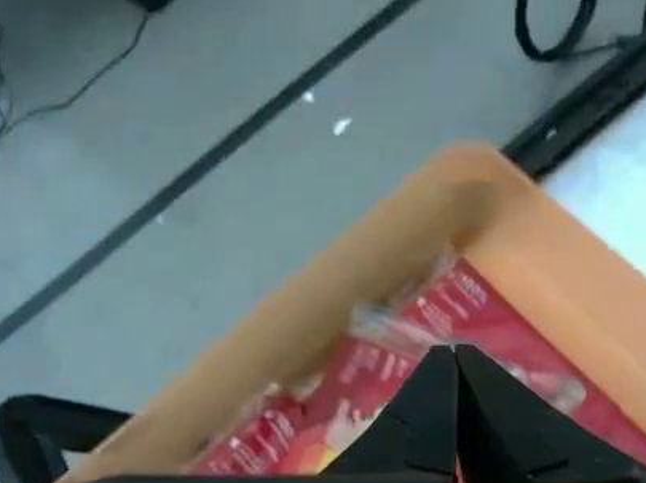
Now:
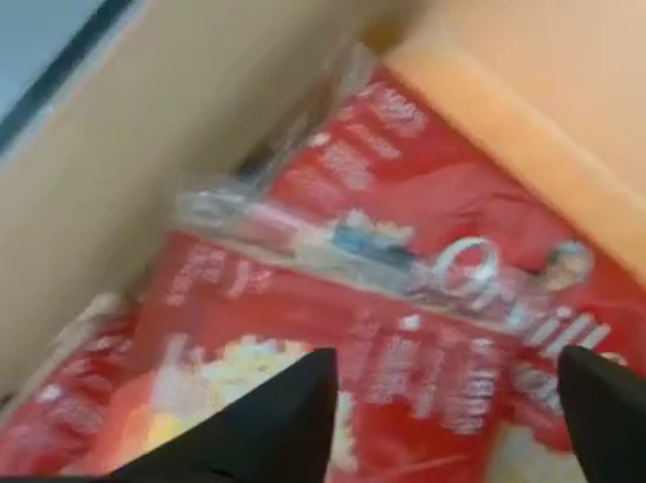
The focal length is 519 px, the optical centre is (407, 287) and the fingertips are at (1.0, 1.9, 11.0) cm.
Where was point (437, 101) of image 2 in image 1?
[495, 286]
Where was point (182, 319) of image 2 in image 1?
[349, 390]
